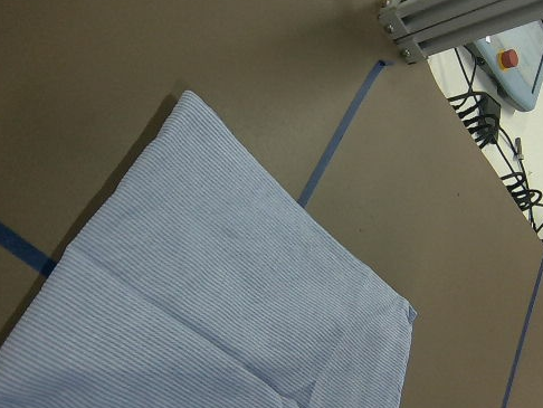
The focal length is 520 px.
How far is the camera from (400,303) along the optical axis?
0.510 meters

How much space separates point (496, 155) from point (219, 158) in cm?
64.5

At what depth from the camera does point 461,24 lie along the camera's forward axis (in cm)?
47.6

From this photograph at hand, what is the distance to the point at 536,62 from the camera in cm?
92.9

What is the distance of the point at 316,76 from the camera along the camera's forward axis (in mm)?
465

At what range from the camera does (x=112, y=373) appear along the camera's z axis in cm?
32.2

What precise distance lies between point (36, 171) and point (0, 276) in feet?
0.208

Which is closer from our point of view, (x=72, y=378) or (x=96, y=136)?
(x=72, y=378)

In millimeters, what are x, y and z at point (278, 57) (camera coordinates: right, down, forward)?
(6, -124, 438)

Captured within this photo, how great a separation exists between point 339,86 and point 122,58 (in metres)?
0.213

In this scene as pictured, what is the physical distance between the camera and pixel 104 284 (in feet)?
1.053

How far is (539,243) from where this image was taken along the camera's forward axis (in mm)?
724

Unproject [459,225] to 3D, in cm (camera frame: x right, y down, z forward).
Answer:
(21.7, 2.4, 59.9)

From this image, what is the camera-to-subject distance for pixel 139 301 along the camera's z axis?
13.19 inches

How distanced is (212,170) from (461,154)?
356mm

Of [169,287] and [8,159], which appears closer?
[8,159]

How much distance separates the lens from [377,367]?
47.9cm

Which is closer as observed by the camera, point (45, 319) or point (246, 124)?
point (45, 319)

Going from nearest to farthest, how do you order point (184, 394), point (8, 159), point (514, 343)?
point (8, 159) → point (184, 394) → point (514, 343)

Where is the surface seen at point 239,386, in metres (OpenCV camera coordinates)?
(-0.023, 0.133, 0.382)

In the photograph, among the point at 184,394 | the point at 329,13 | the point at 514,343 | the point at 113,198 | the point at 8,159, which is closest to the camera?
the point at 8,159

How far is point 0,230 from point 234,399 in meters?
0.197

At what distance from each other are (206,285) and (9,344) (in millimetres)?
128
